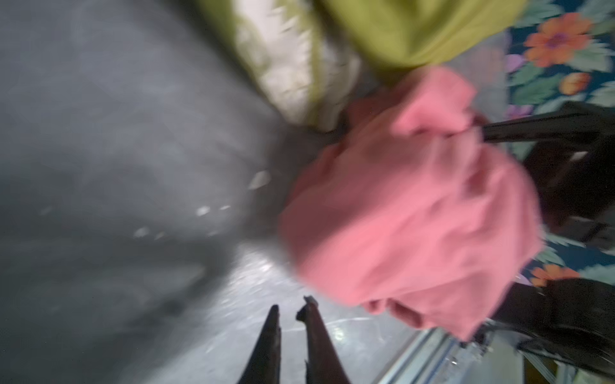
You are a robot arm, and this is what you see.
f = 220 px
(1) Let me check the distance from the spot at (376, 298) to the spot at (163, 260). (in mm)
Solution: Around 106 millimetres
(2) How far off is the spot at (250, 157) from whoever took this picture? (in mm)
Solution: Around 124 millimetres
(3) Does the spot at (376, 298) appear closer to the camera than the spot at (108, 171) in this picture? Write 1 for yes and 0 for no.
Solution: 0
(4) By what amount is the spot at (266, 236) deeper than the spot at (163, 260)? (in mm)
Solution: Around 30 millimetres
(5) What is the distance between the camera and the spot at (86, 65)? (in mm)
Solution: Around 83 millimetres
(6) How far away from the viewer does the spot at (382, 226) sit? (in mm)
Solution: Around 102 millimetres
